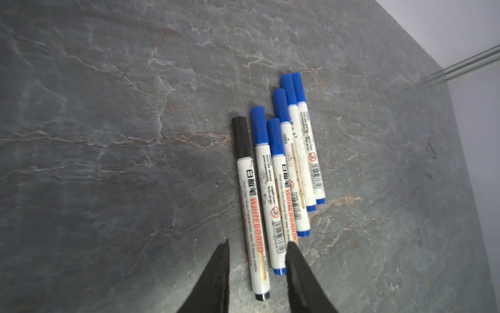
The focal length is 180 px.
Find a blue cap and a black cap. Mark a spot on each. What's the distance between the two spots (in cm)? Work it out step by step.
Blue cap: at (257, 113), depth ≈ 16.3 cm
Black cap: at (240, 128), depth ≈ 15.5 cm
Difference across the image ≈ 2.1 cm
Depth difference = 16.3 - 15.5 = 0.8 cm
Distance = √(difference across the image² + depth difference²) = √(2.1² + 0.8²) = 2.2 cm
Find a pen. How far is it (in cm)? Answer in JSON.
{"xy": [262, 150], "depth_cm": 15.8}
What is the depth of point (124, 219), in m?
0.112
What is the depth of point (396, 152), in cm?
30.0
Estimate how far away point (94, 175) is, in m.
0.109
